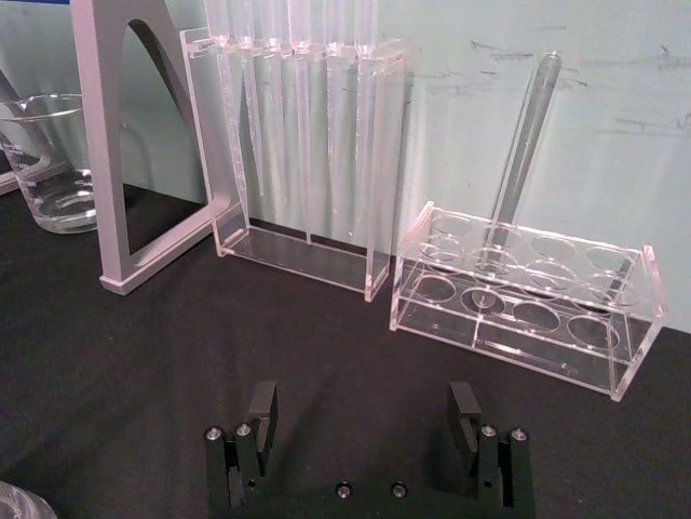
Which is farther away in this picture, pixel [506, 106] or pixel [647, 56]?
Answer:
Pixel [506, 106]
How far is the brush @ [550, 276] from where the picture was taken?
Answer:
Can't see any brush
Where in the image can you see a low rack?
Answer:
[529, 314]
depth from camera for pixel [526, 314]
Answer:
Approximately 319 mm
